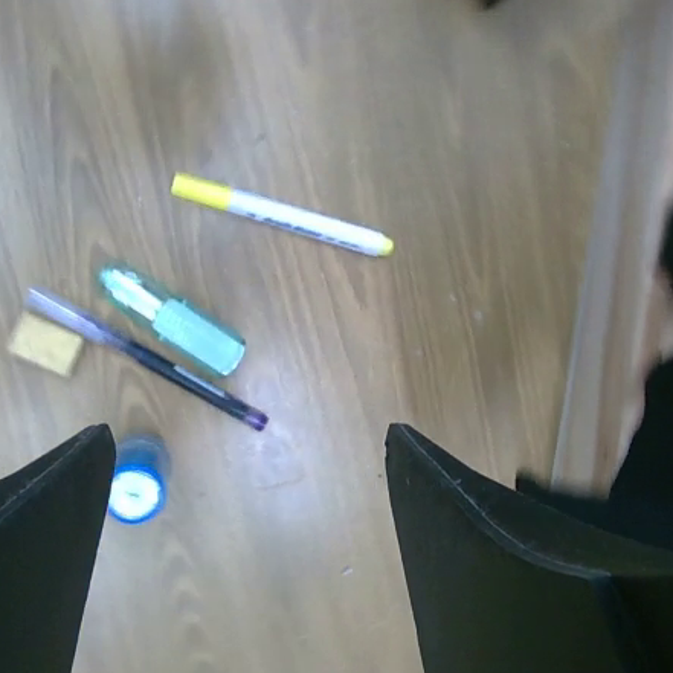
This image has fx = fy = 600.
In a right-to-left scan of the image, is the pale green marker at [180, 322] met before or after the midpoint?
after
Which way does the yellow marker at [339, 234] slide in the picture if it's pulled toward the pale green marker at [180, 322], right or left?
left
